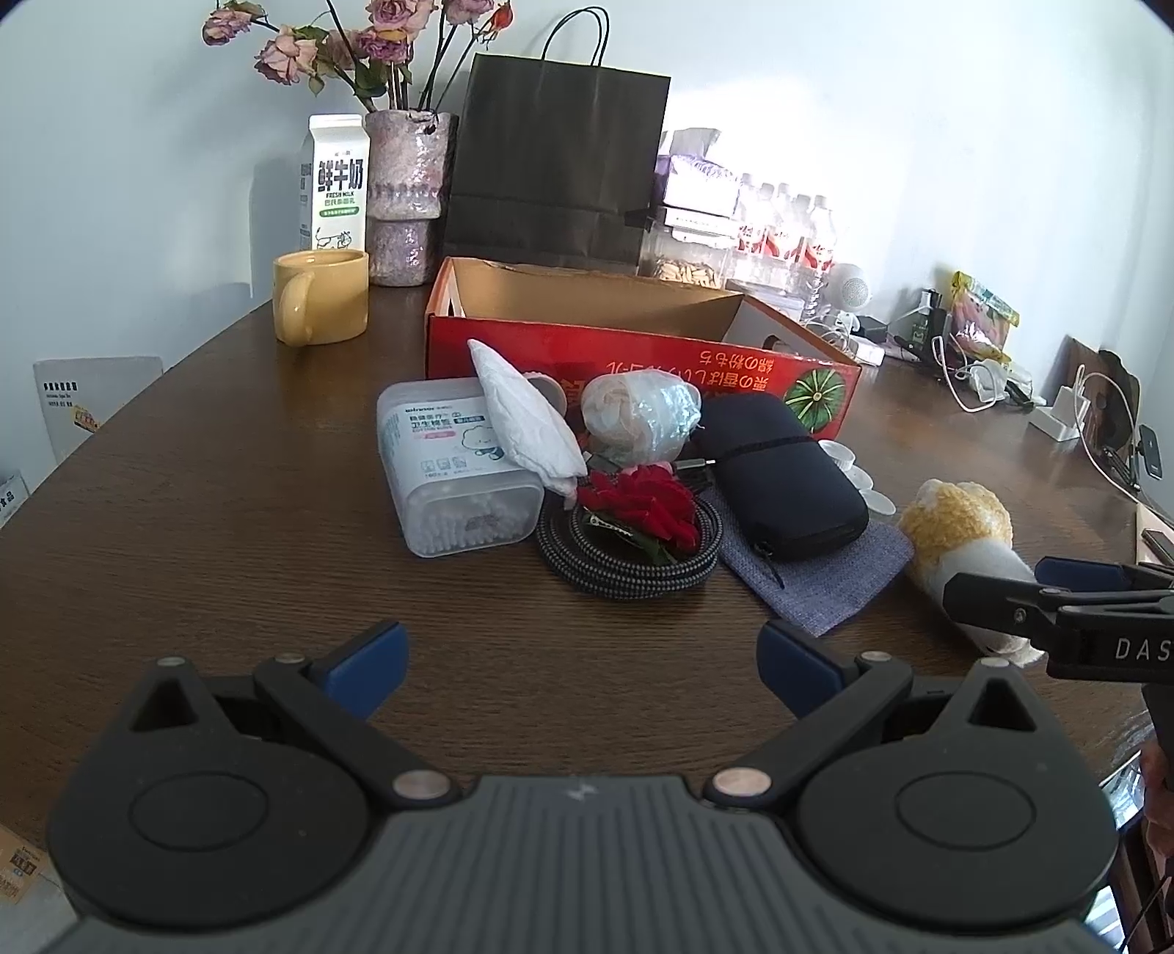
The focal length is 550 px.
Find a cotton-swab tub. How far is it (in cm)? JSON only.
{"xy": [456, 470], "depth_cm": 23.0}
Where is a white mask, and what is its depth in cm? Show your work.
Pixel: (524, 423)
Endpoints: (475, 369), (577, 485)
Size in pixels = sqrt((577 - 475)^2 + (485 - 369)^2) = 154 px
Actual size: about 7.7 cm
Distance from the camera = focal length * actual size / size in pixels = 550 * 7.7 / 154 = 27.5 cm
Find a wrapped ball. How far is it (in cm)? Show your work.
Pixel: (639, 414)
Endpoints: (586, 426), (700, 410)
Size in pixels = sqrt((700 - 586)^2 + (426 - 410)^2) = 115 px
Actual size: about 6.8 cm
Distance from the camera = focal length * actual size / size in pixels = 550 * 6.8 / 115 = 32.5 cm
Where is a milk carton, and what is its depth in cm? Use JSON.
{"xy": [334, 184], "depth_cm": 52.9}
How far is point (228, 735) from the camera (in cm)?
5.9
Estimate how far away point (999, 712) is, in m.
0.069
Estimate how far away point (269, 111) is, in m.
0.584
